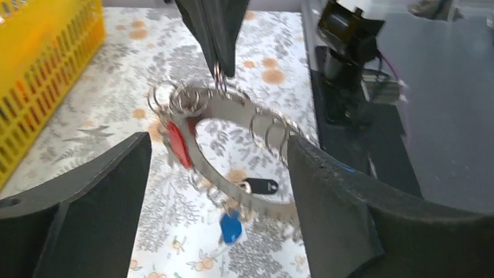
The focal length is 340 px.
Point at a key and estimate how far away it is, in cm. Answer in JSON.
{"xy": [260, 186], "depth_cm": 44.4}
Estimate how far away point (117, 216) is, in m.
0.104
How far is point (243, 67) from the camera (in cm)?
62.8
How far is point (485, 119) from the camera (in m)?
0.527
